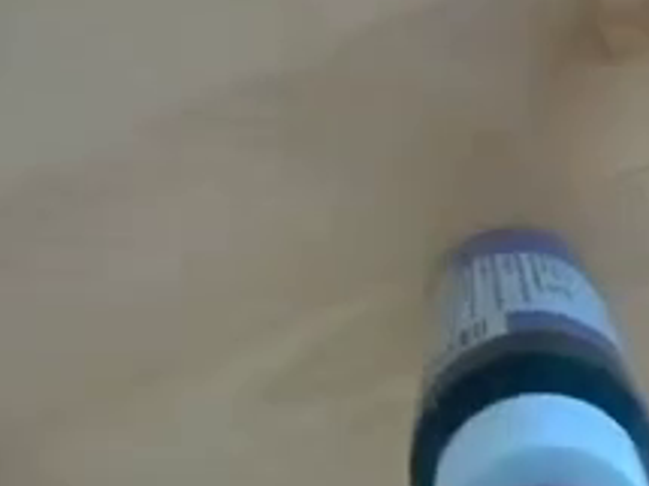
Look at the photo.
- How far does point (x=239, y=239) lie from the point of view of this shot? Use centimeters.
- Somewhere near 20.3 centimeters.
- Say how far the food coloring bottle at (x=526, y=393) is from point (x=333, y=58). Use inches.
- Estimated: 3.7 inches.
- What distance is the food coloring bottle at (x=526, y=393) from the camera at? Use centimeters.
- About 11.8 centimeters.
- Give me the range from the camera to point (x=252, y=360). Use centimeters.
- 20.9 centimeters.
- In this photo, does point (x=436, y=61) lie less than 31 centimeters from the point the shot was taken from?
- yes
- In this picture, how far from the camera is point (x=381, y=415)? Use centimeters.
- That's 20.9 centimeters.
